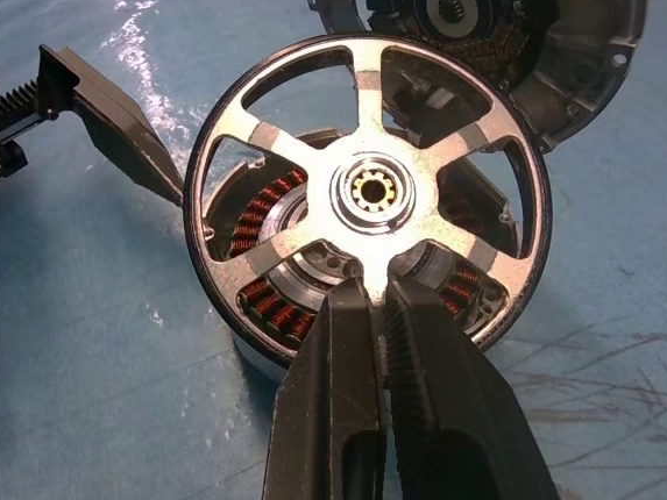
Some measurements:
Prompt: please estimate depth for the spoked rotor at <367, 194>
a. 2.8 centimeters
b. 18.8 centimeters
c. 5.2 centimeters
d. 9.9 centimeters
Response: d

Prompt: please estimate depth for point <232, 134>
a. 10.0 centimeters
b. 5.1 centimeters
c. 38.5 centimeters
d. 19.6 centimeters
Response: a

Prompt: please estimate depth for point <505, 106>
a. 10.5 centimeters
b. 5.6 centimeters
Response: a

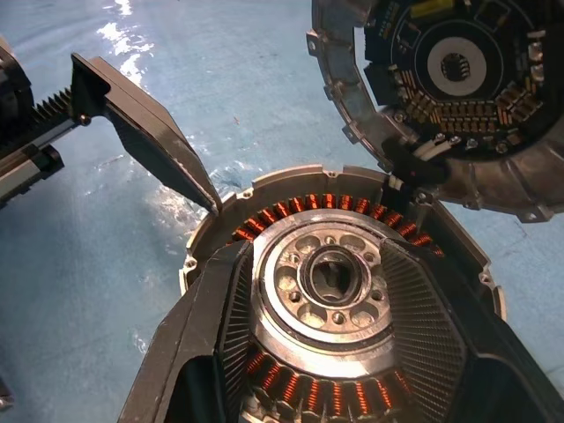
Prompt: please estimate depth for the housing at <336, 290>
a. 6.2 centimeters
b. 10.8 centimeters
c. 33.3 centimeters
d. 19.0 centimeters
Response: b

Prompt: please estimate depth for point <420, 188>
a. 11.7 centimeters
b. 7.1 centimeters
Response: a

Prompt: please estimate depth for point <493, 157>
a. 16.6 centimeters
b. 9.3 centimeters
Response: b

